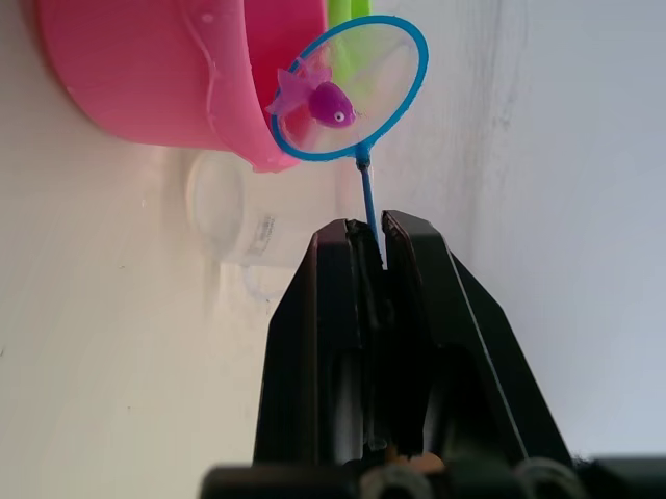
Query: Under 0.42 metres from the camera, point (636, 360)? True or false?
Result: false
Query: I'd like to know the distance between point (621, 209) and point (529, 104).
Result: approx. 0.219 metres
Query: Find the distance between point (450, 274) and the camera.
Result: approx. 0.067 metres
